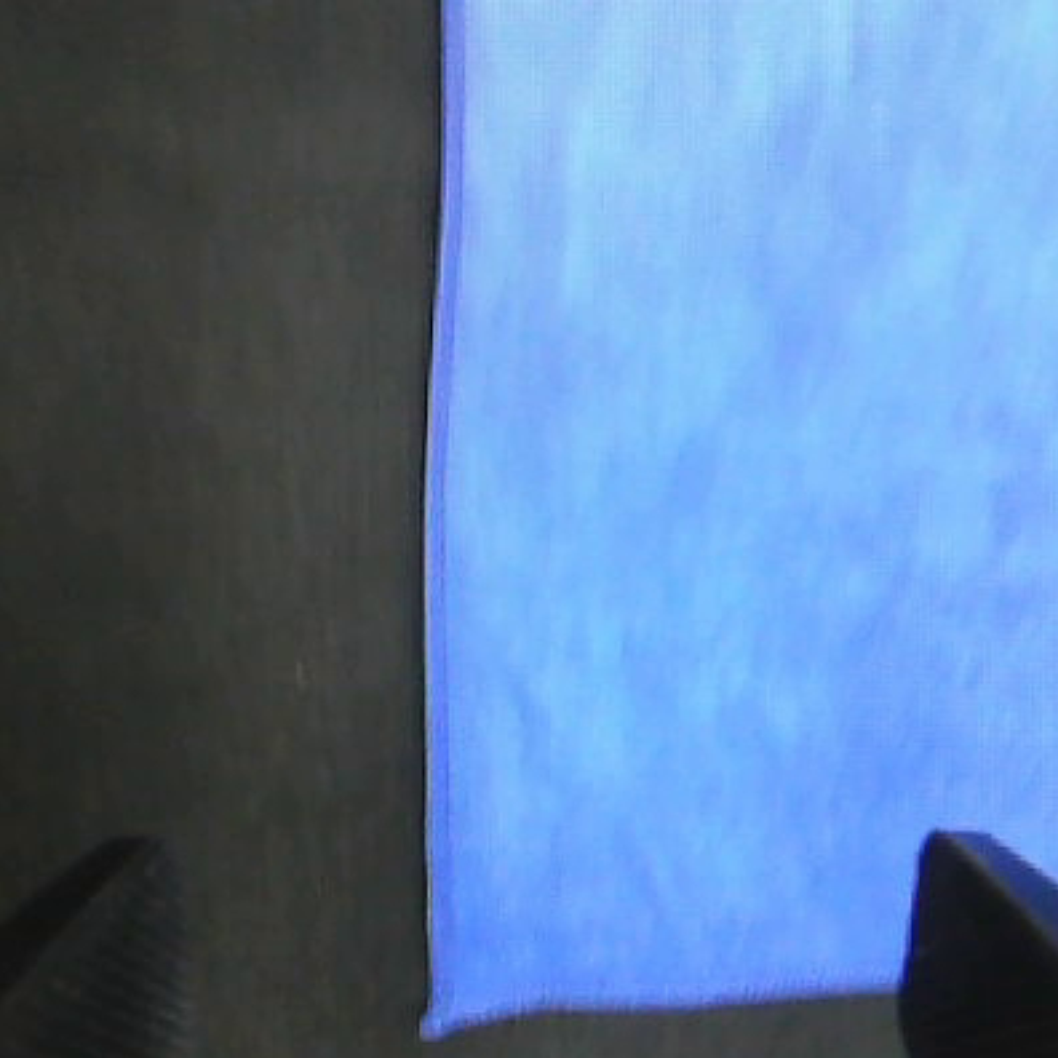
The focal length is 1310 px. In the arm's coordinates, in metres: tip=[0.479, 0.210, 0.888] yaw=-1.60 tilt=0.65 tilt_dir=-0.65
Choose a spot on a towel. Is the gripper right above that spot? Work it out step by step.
Towel: at (904, 452)
Where the gripper would land: (204, 846)
Offset right in the image: about 0.182 m
Offset up in the image: about 0.102 m
Image right, in the arm's axes = (cos(yaw), sin(yaw)) = (cos(-1.60), sin(-1.60)) = (-0.029, -1.000)
Image up, in the arm's axes = (-sin(yaw), cos(yaw)) = (1.000, -0.029)
Move = offset right * image right + offset up * image up = 0.182 * (-0.029, -1.000) + 0.102 * (1.000, -0.029) = (0.097, -0.185) m
New position = tip + move = (0.479, 0.210) + (0.097, -0.185) = (0.576, 0.025) m
Length of the move = sqrt(0.097^2 + (-0.185)^2) = 0.209 m
Lined up (within 0.02 m)? 0.209 >= 0.02, so no
